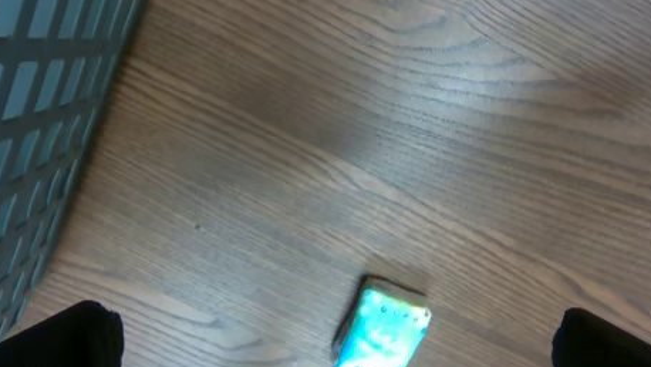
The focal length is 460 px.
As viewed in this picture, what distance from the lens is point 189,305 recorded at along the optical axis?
37.3 cm

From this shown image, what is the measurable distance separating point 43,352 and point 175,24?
11.16 inches

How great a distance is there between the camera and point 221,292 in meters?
0.369

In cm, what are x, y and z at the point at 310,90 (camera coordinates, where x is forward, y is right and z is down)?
(32.6, -1.0, -6.6)

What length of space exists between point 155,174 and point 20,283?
0.110 meters

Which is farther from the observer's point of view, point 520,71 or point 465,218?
point 465,218

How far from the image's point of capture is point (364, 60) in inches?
12.61

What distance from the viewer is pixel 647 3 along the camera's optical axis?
1.001 feet

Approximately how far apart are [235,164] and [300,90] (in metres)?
0.073

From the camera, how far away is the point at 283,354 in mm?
382

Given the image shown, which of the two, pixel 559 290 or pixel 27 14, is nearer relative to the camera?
pixel 27 14

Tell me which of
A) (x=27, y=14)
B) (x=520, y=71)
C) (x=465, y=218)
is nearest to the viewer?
(x=27, y=14)

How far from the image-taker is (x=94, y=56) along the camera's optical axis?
252mm

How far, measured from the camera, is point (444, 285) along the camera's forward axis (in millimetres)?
362

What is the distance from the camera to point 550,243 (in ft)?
1.152

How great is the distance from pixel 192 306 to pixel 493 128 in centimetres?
26.9

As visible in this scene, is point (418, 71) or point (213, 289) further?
point (213, 289)

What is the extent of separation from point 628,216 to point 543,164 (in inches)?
3.16

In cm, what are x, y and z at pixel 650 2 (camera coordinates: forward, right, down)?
(30.5, 22.3, -12.4)

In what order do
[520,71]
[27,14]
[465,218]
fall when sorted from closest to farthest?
1. [27,14]
2. [520,71]
3. [465,218]

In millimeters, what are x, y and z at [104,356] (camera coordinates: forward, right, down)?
(97, -45, 36)

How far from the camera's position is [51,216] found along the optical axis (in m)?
0.307

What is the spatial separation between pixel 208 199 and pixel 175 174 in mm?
30
